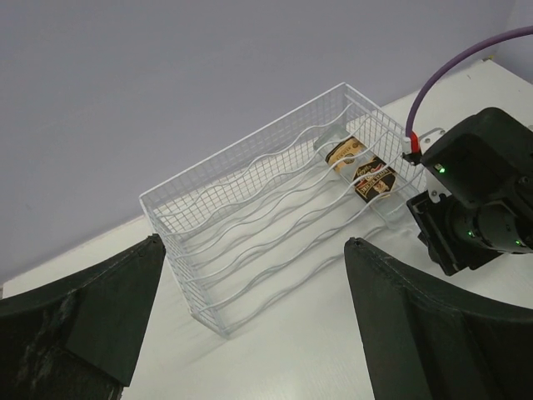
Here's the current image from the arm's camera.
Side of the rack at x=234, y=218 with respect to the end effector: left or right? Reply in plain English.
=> My answer: left.
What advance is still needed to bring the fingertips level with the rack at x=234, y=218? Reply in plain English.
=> I'd say 27.8 centimeters.
